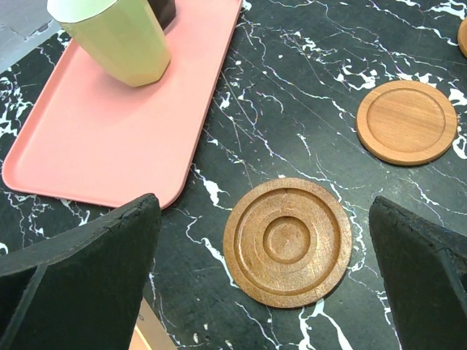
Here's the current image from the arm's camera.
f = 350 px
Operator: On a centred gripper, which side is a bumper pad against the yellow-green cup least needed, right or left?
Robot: Right.
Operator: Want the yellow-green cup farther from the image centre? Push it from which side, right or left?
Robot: Right.
